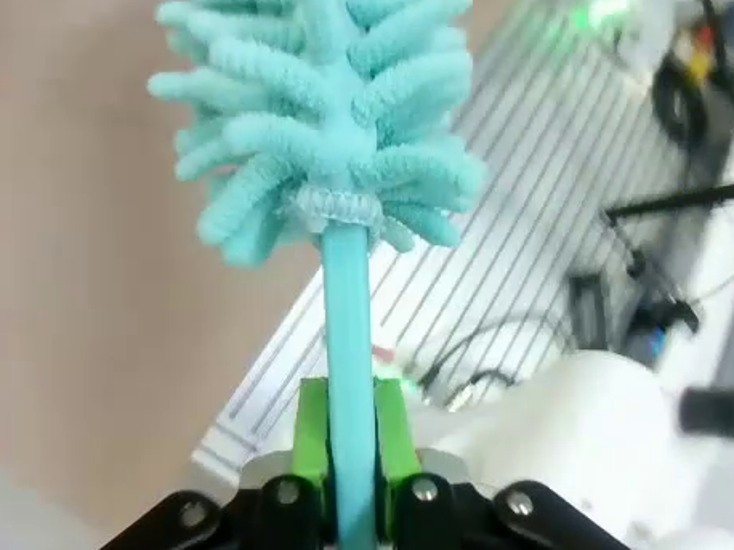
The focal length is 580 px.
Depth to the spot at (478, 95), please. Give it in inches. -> 30
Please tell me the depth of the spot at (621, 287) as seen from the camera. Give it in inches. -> 34
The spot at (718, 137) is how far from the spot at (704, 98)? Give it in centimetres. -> 8
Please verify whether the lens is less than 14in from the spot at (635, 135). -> No.
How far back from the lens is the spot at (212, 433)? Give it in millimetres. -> 614
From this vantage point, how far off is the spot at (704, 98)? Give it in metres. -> 0.95
